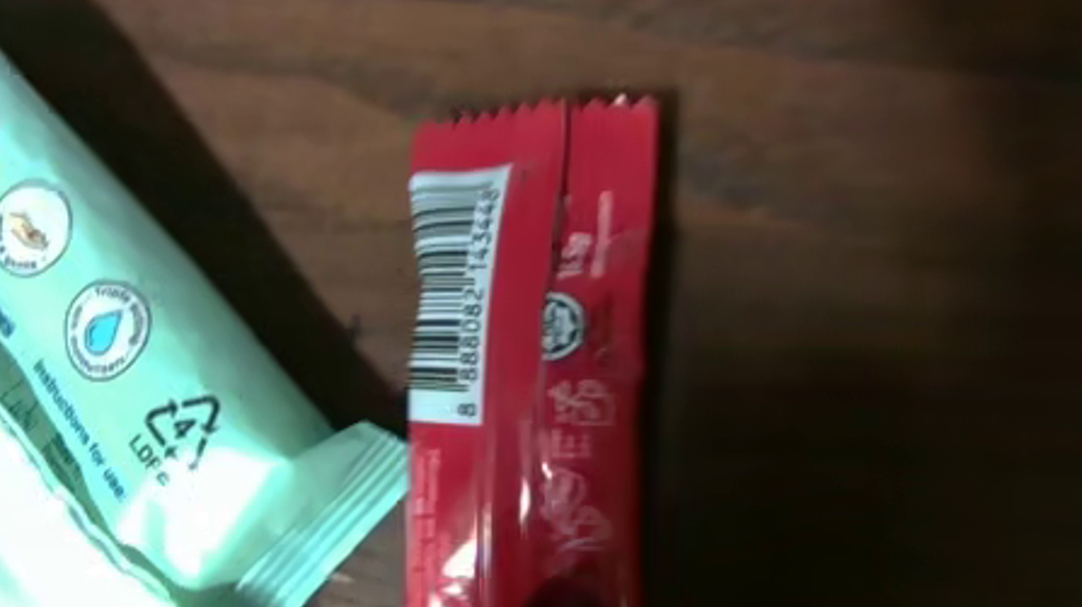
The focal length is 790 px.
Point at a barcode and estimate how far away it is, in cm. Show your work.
Position in the image: (458, 199)
Endpoints: (458, 172), (458, 424)
Apparent size = 424 − 172 = 252 px
Actual size ≈ 3.2 cm
Depth = focal length × actual size ÷ apparent size = 790 × 3.2 ÷ 252 = 10.0 cm
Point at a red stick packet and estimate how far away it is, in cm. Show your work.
Position in the image: (533, 175)
Endpoints: (413, 444), (635, 450)
Apparent size = √((635 − 413)² + (450 − 444)²) = 222 px
Actual size ≈ 2.7 cm
Depth = focal length × actual size ÷ apparent size = 790 × 2.7 ÷ 222 = 9.6 cm
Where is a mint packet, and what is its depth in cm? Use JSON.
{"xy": [107, 499], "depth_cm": 9.8}
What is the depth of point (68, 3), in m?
0.13
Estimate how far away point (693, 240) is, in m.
0.10
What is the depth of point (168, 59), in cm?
12.6
